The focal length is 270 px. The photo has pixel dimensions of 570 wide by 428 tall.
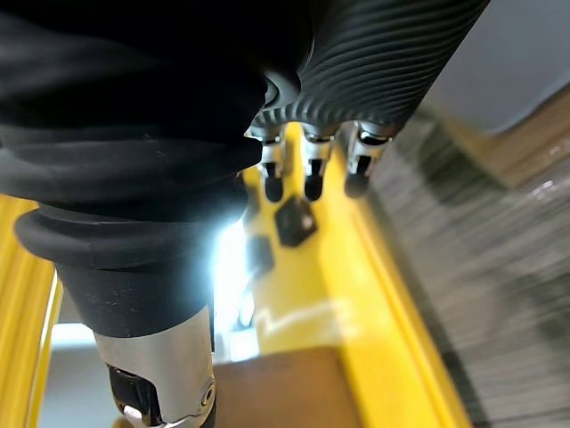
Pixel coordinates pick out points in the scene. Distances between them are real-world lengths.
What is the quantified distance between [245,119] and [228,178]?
1.4 cm

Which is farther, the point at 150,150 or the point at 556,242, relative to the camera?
the point at 556,242

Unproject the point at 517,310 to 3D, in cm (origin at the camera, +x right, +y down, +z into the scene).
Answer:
(45.0, 16.1, 50.2)

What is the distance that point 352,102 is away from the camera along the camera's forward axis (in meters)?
0.085

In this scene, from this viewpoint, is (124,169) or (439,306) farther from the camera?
(439,306)

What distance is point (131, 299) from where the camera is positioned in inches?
2.54

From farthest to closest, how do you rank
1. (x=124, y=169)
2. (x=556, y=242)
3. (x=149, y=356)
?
(x=556, y=242) > (x=149, y=356) > (x=124, y=169)

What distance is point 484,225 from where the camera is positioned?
0.564m

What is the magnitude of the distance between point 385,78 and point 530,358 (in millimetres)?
651

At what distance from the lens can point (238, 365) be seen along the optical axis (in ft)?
1.480

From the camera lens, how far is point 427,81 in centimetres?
7.5

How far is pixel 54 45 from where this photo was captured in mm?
36

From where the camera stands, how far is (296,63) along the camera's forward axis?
6.0cm

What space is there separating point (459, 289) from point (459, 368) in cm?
16.4

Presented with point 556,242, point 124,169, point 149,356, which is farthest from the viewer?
point 556,242

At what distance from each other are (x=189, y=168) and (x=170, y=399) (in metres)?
0.077

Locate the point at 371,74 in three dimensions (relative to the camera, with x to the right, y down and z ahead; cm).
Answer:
(2.5, -4.0, 7.2)

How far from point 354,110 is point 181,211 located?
6.5cm

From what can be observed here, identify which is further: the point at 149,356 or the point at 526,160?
the point at 526,160

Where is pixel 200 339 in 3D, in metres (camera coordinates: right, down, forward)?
(-0.024, 0.036, 0.085)

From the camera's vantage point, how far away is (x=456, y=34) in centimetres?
6.1

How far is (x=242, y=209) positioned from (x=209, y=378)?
70 mm

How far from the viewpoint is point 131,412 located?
0.081 m
